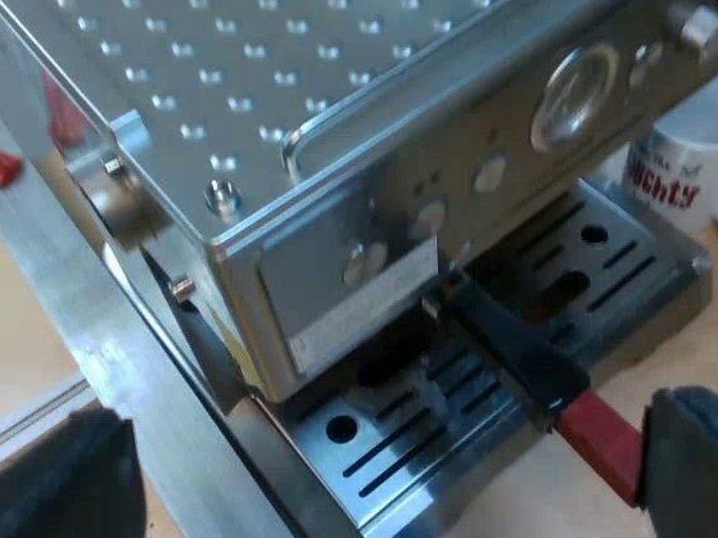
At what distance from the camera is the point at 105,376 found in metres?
0.515

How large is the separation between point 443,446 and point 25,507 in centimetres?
38.9

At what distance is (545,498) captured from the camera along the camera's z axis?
0.490m

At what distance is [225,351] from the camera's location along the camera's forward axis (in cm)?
45.5

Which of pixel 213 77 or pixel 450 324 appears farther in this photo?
pixel 450 324

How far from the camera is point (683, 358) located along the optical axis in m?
0.536

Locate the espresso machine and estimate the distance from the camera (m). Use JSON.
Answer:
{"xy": [380, 118], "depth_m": 0.239}

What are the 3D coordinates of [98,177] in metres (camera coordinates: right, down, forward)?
(-0.090, -0.032, 0.274)

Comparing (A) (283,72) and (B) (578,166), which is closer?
(A) (283,72)

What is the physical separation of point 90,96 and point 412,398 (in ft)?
0.945

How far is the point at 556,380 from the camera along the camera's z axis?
32.1cm

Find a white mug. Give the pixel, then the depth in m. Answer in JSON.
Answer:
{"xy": [695, 157], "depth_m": 0.528}

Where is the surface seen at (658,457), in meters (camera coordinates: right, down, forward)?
(0.045, 0.028, 0.116)

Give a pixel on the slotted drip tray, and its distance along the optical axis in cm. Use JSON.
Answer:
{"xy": [393, 446], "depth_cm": 46.1}

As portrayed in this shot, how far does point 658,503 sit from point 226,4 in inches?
9.01

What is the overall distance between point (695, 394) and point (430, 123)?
0.152 metres

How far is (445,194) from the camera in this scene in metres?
0.278

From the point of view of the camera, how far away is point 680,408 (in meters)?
0.106

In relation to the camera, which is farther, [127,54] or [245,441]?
[245,441]

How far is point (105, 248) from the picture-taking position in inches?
22.85
